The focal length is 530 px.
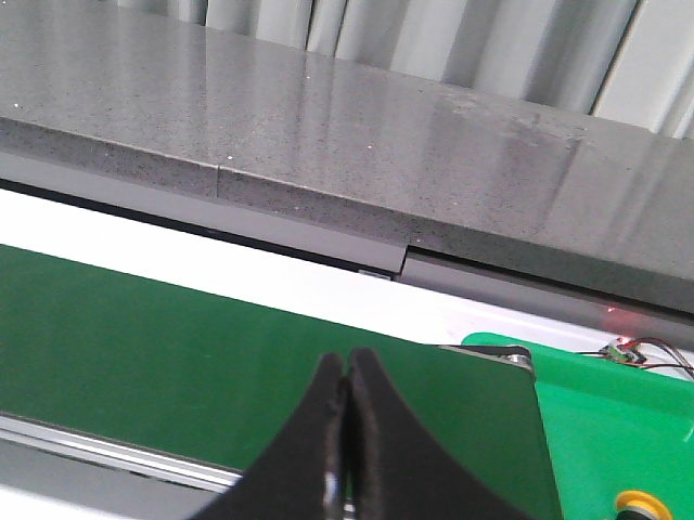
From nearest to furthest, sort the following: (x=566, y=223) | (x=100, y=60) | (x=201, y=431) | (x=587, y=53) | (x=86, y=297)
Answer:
(x=201, y=431), (x=86, y=297), (x=566, y=223), (x=100, y=60), (x=587, y=53)

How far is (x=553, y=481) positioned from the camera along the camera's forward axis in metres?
0.34

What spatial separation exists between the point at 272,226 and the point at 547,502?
1.291 feet

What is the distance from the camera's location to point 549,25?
1.02 meters

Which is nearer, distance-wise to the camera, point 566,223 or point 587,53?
point 566,223

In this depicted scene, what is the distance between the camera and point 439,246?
0.58 meters

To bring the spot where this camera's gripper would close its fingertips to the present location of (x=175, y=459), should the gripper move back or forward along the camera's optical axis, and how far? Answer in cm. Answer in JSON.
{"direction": "forward", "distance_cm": 19.4}

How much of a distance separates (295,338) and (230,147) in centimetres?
29.5

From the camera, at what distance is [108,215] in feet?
2.07

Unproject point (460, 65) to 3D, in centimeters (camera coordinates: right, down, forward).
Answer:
(23.7, -37.0, 109.2)

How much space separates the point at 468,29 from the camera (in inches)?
41.22

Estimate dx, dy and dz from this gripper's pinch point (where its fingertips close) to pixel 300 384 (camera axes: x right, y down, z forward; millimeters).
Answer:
(-33, 63, 256)

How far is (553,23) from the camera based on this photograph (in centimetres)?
102.3

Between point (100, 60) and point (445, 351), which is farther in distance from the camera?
point (100, 60)

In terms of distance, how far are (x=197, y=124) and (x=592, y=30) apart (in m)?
0.80

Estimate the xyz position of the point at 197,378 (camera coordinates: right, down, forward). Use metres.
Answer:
(-0.098, 0.088, 0.360)

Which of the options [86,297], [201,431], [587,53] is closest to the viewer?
[201,431]

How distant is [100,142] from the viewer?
0.57 metres

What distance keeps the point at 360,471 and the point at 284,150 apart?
1.914 feet

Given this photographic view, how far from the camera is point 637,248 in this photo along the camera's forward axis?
1.954ft

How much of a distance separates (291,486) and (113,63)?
33.06 inches

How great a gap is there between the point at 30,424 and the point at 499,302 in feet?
1.58

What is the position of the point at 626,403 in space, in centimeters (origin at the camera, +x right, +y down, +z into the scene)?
(26.9, 14.9, 51.3)

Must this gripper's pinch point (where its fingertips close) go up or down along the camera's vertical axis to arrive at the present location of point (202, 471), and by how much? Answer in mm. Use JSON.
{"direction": "down", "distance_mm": 98}

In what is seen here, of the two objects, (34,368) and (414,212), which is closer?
(34,368)

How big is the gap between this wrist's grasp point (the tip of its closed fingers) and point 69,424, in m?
0.27

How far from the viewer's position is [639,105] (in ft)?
3.52
